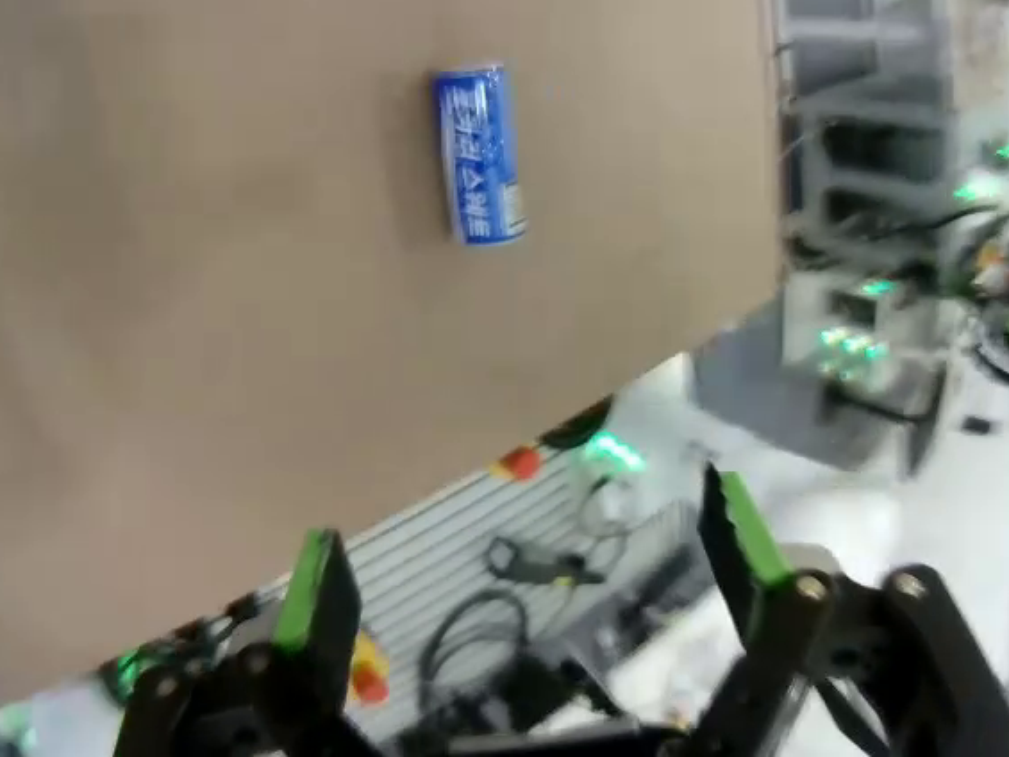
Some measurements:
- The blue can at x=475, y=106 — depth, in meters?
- ~0.429 meters
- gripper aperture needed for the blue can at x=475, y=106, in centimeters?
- ~5.2 centimeters
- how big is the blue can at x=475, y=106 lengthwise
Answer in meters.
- ~0.125 meters
